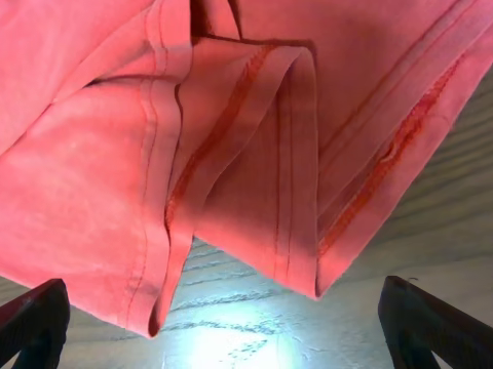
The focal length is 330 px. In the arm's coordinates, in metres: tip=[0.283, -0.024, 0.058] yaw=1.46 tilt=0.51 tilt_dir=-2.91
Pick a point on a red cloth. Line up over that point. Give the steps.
Red cloth: at (72, 165)
Where the gripper would land: (246, 261)
Error right in the picture ≈ -0.098 m
Error up in the picture ≈ 0.049 m
Picture right, in the arm's axes = (cos(yaw), sin(yaw)) = (cos(1.46), sin(1.46)) = (0.111, 0.994)
Picture up, in the arm's axes = (-sin(yaw), cos(yaw)) = (-0.994, 0.111)
Move = error right · picture right + error up · picture up = -0.098 · (0.111, 0.994) + 0.049 · (-0.994, 0.111) = (-0.060, -0.092) m
Target = tip + move = (0.283, -0.024) + (-0.060, -0.092) = (0.223, -0.116) m
Distance to move = √((-0.060)² + (-0.092)²) = 0.110 m
Lined up before moving (within 0.02 m)? 0.110 ≥ 0.02, so no
